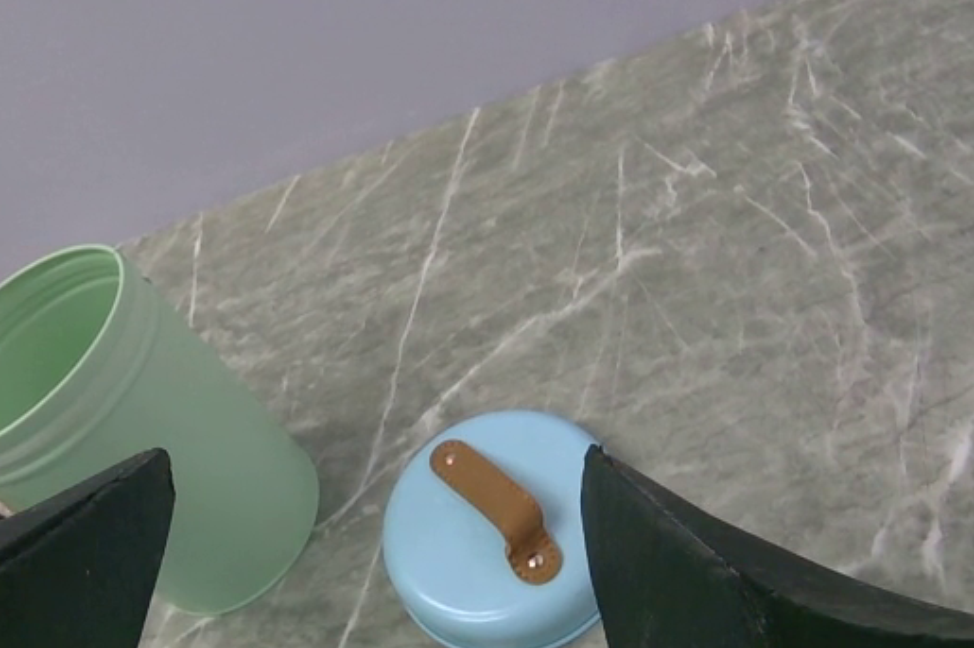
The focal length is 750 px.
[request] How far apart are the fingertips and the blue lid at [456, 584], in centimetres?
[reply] 16.4 cm
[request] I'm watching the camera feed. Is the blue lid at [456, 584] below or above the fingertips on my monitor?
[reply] below
